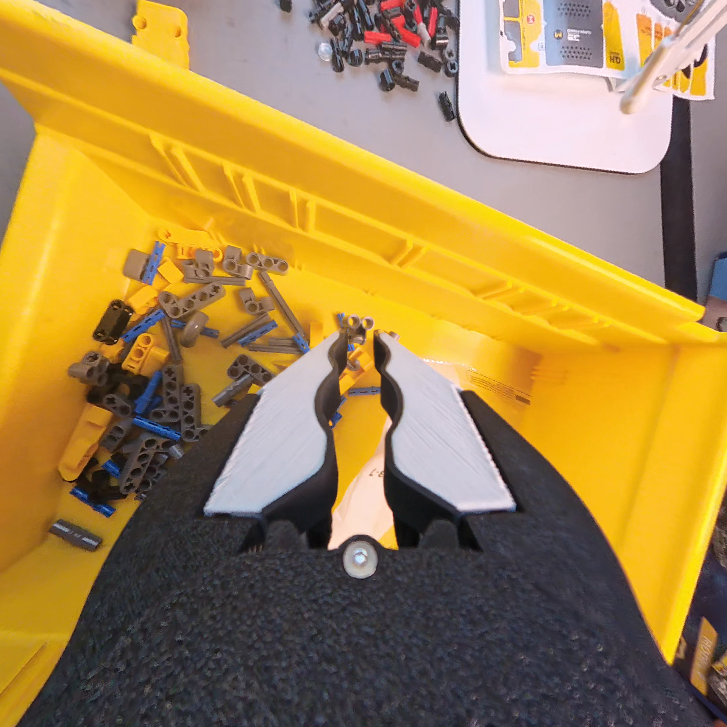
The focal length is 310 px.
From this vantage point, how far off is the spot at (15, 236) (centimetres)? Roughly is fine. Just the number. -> 12
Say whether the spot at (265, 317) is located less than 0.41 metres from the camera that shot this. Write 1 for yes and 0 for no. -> 1
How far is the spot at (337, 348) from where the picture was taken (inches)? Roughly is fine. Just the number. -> 5
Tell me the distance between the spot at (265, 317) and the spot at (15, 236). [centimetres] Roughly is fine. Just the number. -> 10
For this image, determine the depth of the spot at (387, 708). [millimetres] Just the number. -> 38
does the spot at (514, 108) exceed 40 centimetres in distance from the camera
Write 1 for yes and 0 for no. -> 0
